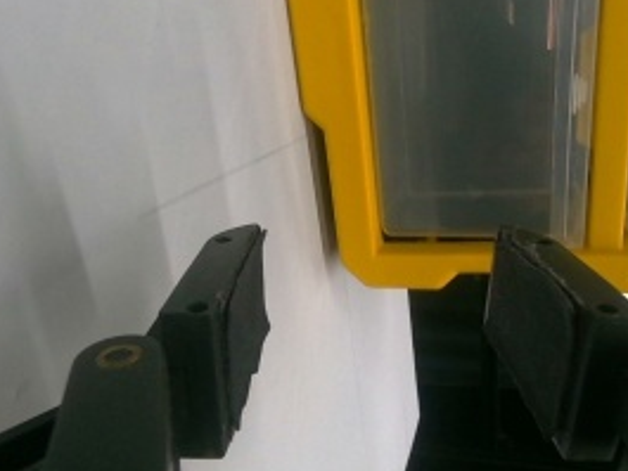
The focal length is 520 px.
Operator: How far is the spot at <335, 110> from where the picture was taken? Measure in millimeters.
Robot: 204 mm
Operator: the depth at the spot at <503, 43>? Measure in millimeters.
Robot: 177 mm
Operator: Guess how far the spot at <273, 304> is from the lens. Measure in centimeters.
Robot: 19 cm
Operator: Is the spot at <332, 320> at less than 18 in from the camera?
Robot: yes
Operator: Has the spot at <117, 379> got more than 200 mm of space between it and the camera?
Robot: no
